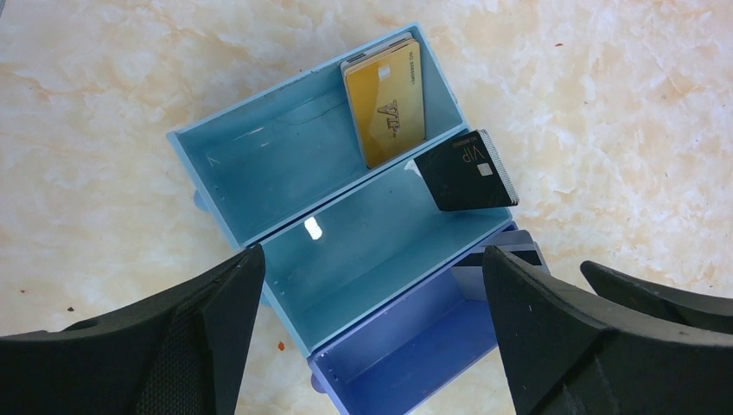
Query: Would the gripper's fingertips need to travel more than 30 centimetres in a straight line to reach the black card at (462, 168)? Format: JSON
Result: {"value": false}
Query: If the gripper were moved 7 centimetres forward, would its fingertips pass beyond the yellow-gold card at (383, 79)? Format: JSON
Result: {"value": false}
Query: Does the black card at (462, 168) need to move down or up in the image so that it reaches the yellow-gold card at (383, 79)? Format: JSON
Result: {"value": "up"}
